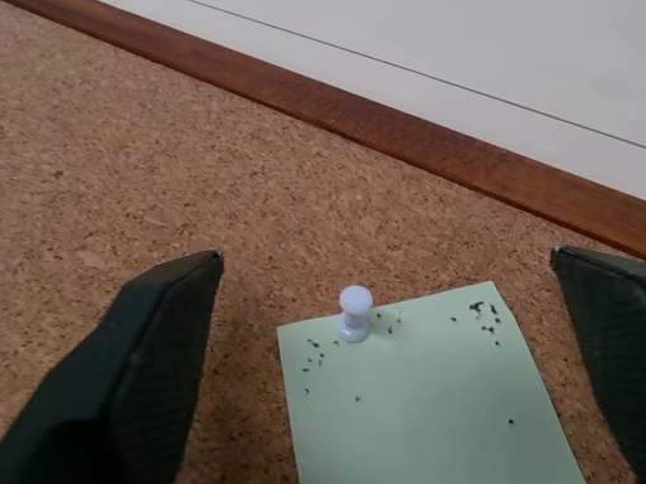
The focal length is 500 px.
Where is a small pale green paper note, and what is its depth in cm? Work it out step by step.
Location: (432, 424)
Opposite edges: (293, 439), (551, 401)
Span in pixels = sqrt((551 - 293)^2 + (439 - 401)^2) = 261 px
True span: about 5.3 cm
Distance = focal length * true span / span in pixels = 500 * 5.3 / 261 = 10.2 cm
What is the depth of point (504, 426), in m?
0.10
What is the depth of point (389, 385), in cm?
10.3
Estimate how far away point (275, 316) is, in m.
0.11
